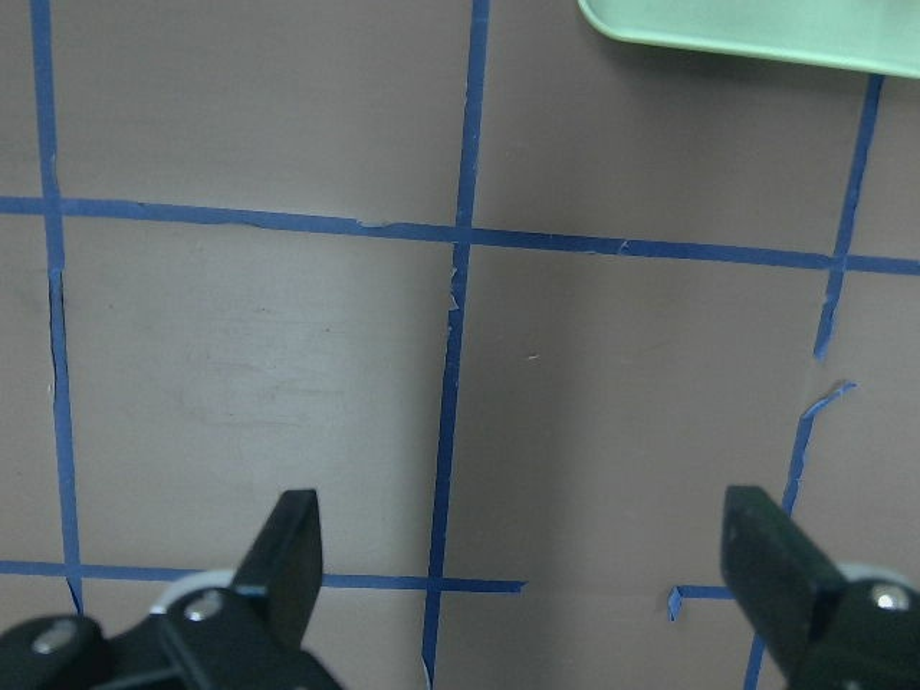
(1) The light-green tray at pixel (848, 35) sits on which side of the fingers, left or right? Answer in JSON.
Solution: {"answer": "right"}
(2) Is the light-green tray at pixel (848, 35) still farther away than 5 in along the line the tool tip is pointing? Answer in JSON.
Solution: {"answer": true}
